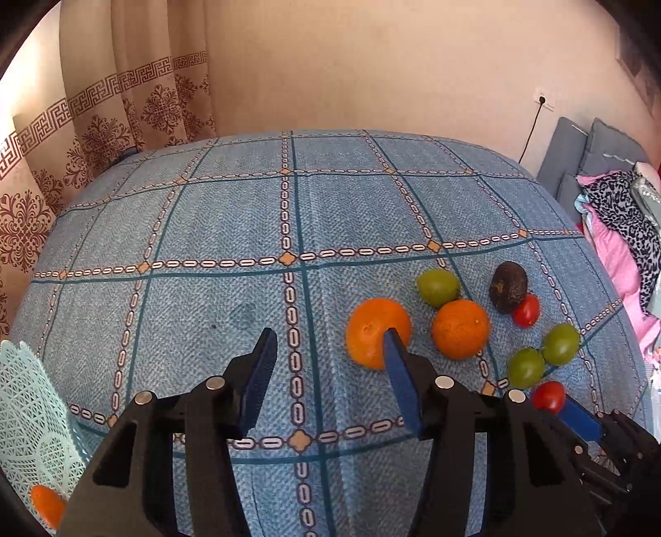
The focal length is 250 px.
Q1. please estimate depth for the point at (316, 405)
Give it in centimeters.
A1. 13.0cm

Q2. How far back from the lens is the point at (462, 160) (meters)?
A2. 0.330m

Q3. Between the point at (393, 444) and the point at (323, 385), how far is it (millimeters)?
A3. 55mm

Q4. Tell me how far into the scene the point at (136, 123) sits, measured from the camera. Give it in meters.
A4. 0.395m

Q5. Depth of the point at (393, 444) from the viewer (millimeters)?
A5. 116mm

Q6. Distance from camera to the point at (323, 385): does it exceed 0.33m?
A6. No

